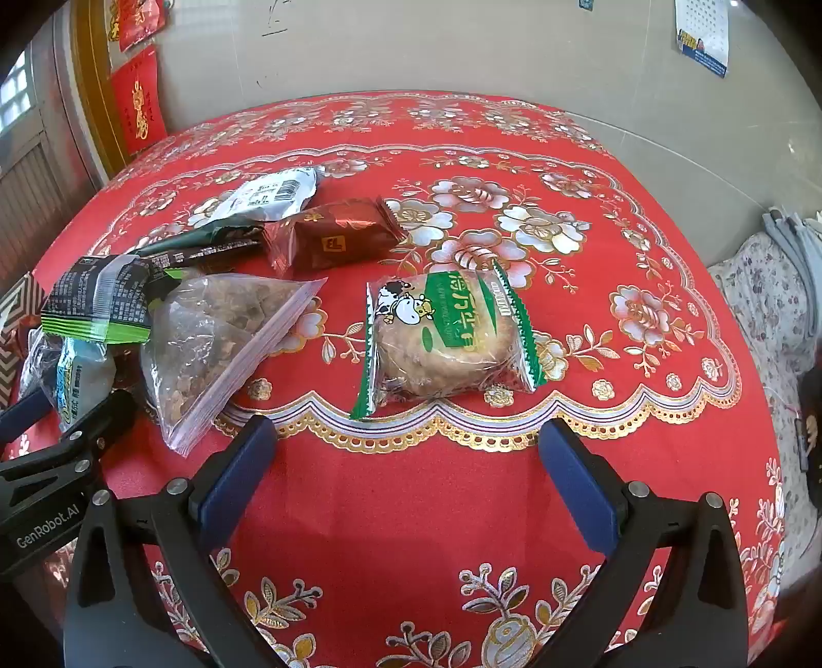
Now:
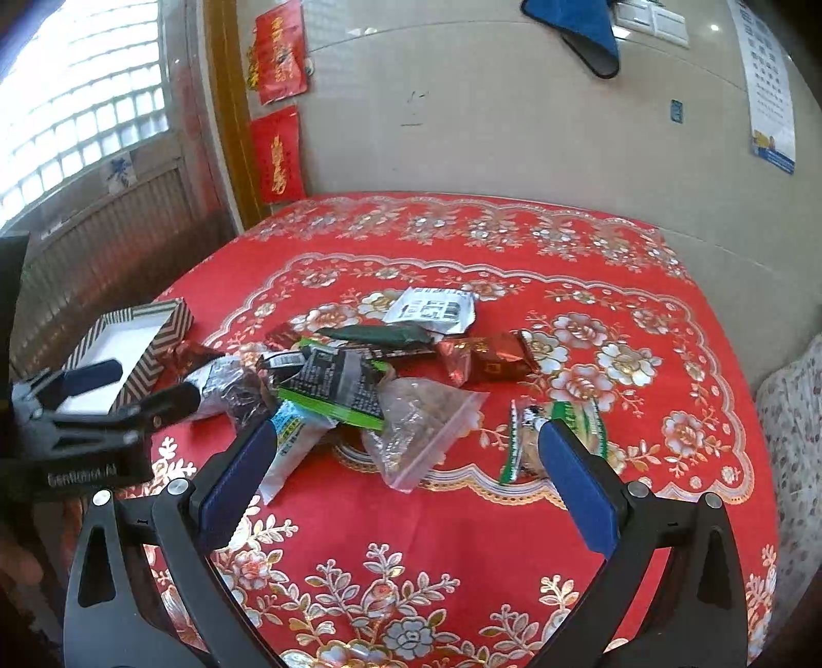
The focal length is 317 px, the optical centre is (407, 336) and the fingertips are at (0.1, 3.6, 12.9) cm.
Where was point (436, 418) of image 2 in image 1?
[240, 326]
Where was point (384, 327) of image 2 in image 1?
[201, 228]
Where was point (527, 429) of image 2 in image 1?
[383, 319]
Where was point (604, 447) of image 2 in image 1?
[527, 336]
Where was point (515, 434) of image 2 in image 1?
[371, 333]
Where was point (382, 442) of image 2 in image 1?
[159, 369]
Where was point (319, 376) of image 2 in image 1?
[74, 284]
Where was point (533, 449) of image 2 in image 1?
[398, 354]
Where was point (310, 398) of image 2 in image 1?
[68, 320]
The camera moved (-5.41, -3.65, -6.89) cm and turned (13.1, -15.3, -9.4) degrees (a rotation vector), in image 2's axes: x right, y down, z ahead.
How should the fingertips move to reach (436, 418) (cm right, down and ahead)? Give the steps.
Same point in image 1: (240, 326)
Lens distortion: too large to triangulate
Estimated depth ≈ 19.0 cm
Right of the camera = (x - centre x) · depth / focal length = (436 - 407) · 19.0 / 317 = 1.7 cm
Down from the camera = (y - centre y) · depth / focal length = (418 - 336) · 19.0 / 317 = 4.9 cm
From the fingertips = (right, down, depth) - fingertips = (1.7, 4.9, 19.0) - (0.1, 3.6, 12.9) = (1.6, 1.3, 6.1) cm
If I closed now, would that point be between the fingertips? no
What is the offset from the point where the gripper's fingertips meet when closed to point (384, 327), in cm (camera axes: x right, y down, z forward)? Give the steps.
Same point in image 1: (201, 228)
Lens distortion: too large to triangulate
Estimated depth ≈ 27.1 cm
Right of the camera = (x - centre x) · depth / focal length = (384 - 407) · 27.1 / 317 = -2.0 cm
Down from the camera = (y - centre y) · depth / focal length = (327 - 336) · 27.1 / 317 = -0.8 cm
From the fingertips = (right, down, depth) - fingertips = (-2.0, -0.8, 27.1) - (0.1, 3.6, 12.9) = (-2.1, -4.4, 14.2) cm
If I closed now, would that point be between the fingertips? no
